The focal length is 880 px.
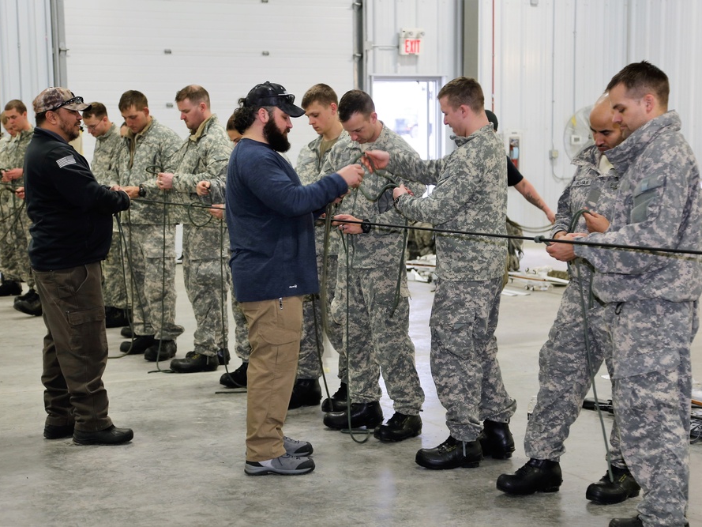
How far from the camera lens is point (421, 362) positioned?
646cm

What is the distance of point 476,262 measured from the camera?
3934 mm

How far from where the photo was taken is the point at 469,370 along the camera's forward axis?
3.97m

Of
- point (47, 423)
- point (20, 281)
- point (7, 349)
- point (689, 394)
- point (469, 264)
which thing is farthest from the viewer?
point (20, 281)

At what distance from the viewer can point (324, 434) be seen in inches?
184

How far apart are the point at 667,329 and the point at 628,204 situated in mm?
478

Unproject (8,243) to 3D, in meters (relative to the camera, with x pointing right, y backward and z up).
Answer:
(-3.66, -9.50, 0.21)

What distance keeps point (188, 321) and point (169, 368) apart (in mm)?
1918

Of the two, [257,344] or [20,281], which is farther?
[20,281]

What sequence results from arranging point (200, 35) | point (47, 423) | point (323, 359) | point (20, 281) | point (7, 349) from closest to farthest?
point (47, 423) → point (323, 359) → point (7, 349) → point (20, 281) → point (200, 35)

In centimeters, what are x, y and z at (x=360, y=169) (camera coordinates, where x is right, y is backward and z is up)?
(4, -388, 41)

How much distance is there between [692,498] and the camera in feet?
12.1

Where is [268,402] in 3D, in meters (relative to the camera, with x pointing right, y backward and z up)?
(-0.37, -3.94, -0.62)

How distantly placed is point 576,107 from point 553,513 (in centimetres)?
1133

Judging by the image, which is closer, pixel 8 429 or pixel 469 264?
pixel 469 264

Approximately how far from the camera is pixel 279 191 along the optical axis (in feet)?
12.3

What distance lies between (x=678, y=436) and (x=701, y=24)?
1197 cm

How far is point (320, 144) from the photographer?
5.16 m

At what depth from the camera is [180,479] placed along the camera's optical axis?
4022 mm

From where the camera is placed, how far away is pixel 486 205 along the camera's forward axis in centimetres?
397

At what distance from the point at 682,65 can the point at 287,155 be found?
6374 mm

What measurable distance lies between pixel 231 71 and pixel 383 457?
8929 millimetres

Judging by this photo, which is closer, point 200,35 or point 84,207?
point 84,207
